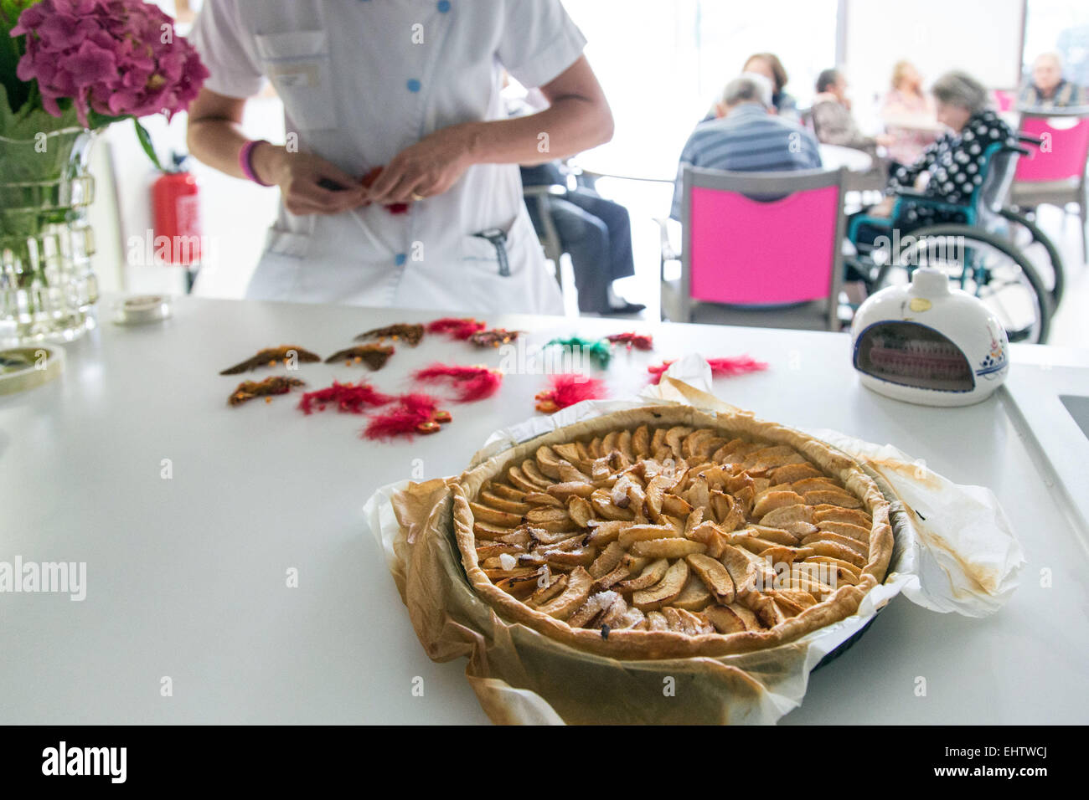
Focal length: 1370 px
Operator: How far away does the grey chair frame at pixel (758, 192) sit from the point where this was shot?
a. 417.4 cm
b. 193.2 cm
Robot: a
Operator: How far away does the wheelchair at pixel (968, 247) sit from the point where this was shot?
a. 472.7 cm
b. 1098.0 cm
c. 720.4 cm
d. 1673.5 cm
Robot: a
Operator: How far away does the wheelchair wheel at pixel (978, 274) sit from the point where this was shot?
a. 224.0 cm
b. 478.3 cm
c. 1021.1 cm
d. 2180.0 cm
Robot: b
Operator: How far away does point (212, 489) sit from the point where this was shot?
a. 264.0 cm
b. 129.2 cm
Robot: a
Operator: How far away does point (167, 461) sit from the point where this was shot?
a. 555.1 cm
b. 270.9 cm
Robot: b
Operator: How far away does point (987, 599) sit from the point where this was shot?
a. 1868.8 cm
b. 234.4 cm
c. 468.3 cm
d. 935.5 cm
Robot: b
